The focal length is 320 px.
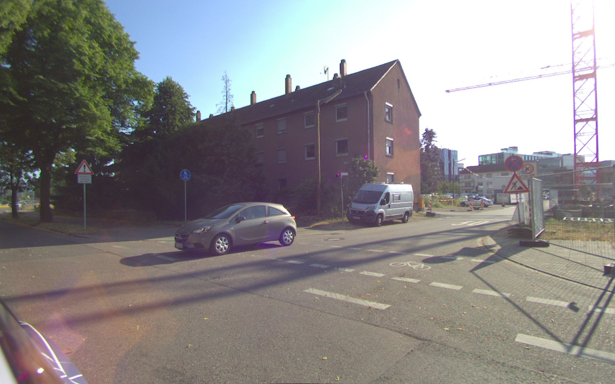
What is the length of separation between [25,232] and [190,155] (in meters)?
9.36

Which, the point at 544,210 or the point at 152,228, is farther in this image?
the point at 152,228

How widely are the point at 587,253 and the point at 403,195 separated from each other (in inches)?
492

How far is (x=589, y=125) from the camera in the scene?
3295 cm

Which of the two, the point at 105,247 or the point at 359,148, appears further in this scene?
the point at 359,148

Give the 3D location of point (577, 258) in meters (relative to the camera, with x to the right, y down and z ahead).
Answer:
(6.31, 1.52, 7.35)

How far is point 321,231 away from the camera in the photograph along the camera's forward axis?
51.7 ft

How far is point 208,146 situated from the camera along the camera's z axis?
66.6ft

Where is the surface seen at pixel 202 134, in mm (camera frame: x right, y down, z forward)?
(-7198, -3907, 22867)

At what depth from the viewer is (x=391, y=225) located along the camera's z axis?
19843 mm

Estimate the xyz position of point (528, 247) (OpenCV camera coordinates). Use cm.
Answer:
(643, 158, 912)

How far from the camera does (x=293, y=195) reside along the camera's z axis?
77.5 feet

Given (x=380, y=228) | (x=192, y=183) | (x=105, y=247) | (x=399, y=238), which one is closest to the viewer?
(x=105, y=247)

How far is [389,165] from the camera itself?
84.4 ft

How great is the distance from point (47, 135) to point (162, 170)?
9.23m

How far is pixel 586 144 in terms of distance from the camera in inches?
1306

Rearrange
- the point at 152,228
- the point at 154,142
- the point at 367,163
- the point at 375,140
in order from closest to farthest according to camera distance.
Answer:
the point at 152,228 < the point at 367,163 < the point at 375,140 < the point at 154,142

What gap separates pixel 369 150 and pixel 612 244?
15.8 m

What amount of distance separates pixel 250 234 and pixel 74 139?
1836 centimetres

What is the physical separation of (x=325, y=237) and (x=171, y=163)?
41.5ft

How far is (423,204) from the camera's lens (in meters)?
30.1

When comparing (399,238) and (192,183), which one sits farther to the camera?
(192,183)

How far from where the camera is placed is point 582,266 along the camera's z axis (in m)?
6.53
